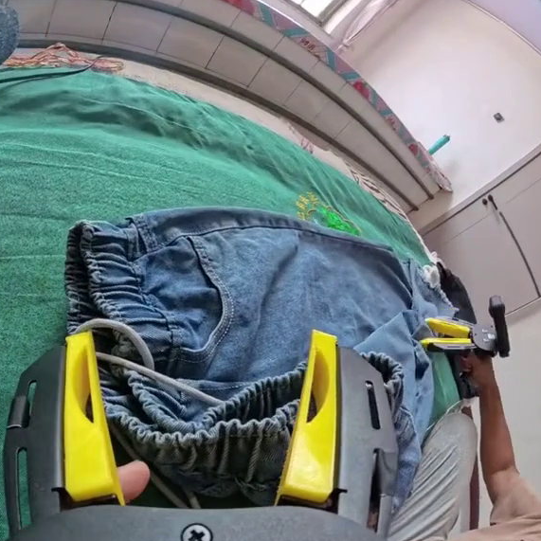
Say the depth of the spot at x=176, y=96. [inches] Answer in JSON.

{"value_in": 26.2}

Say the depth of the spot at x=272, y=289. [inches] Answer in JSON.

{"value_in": 16.7}

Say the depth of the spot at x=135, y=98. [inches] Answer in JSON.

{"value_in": 20.7}

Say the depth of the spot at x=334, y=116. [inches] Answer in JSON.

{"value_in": 77.5}

